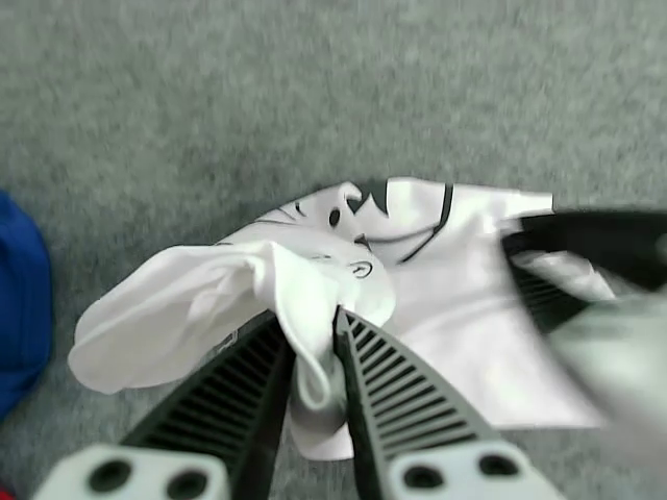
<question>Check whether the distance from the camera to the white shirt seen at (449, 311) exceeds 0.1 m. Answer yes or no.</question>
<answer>yes</answer>
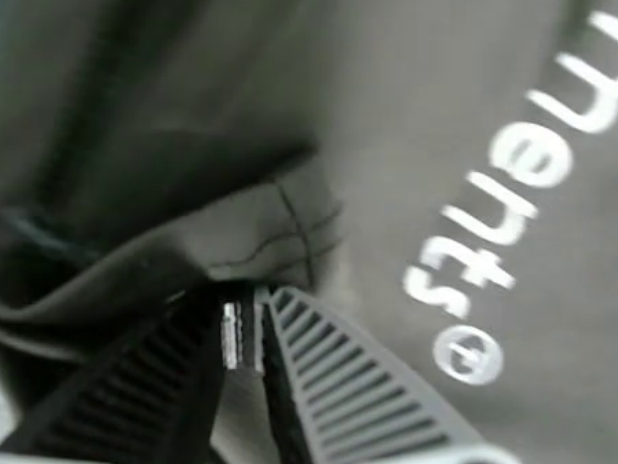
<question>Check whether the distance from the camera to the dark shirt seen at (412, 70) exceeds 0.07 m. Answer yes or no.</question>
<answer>yes</answer>
